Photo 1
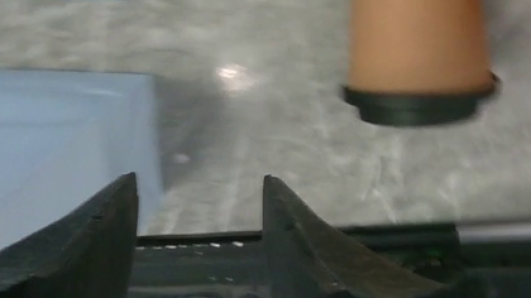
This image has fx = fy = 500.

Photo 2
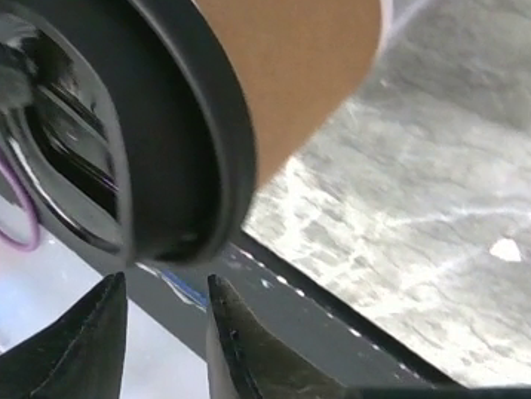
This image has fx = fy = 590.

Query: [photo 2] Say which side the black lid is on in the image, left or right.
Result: left
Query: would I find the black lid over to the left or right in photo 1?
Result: right
